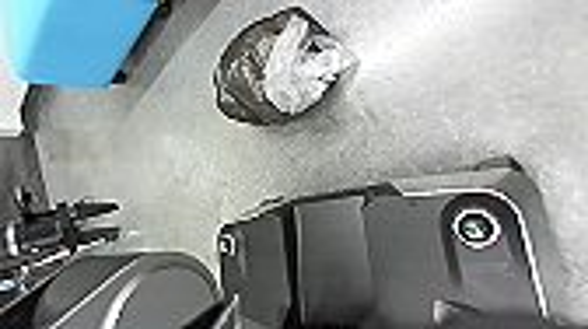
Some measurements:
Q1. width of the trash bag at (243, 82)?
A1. 0.25 m or so.

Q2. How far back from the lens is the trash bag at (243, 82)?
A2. The camera is 0.75 m from the trash bag at (243, 82).

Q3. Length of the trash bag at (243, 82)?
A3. It measures roughly 0.35 m.

